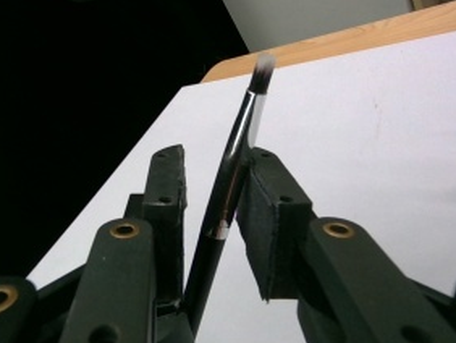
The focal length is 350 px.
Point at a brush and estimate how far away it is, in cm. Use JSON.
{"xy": [232, 173], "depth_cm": 8.1}
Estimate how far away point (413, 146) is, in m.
0.265
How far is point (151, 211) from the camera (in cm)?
8.0
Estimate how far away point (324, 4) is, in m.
1.429
